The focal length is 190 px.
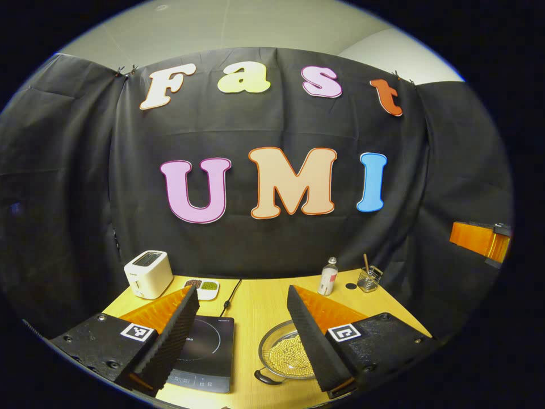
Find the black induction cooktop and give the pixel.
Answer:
(209, 346)

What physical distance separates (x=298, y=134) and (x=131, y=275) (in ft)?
2.920

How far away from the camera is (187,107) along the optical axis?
61.2 centimetres

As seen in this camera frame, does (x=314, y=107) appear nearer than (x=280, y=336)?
No

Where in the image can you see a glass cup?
(368, 278)

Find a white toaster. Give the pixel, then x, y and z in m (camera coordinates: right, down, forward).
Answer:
[148,274], at (-0.440, 0.291, 0.500)

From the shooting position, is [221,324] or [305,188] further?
[305,188]

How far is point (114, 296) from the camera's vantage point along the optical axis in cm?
59.6

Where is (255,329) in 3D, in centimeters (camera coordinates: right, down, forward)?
(-3.6, 45.6, 45.5)

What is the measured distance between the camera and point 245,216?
70.3 cm

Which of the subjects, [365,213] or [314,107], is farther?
[365,213]

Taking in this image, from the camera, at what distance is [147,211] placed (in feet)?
2.223

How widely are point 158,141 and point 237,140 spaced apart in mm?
361

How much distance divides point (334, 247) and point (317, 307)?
71.7 centimetres

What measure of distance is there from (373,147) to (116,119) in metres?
1.253

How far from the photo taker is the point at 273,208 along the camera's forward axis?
27.21 inches

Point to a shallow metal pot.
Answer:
[280, 353]

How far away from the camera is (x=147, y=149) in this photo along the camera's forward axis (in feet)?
2.073

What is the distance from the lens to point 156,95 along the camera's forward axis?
0.580 meters

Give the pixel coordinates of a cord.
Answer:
(232, 292)

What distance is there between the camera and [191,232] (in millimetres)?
708

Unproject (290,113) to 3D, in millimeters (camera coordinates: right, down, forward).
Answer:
(87, -411, 642)

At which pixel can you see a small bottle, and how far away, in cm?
[328, 276], 61.2 cm
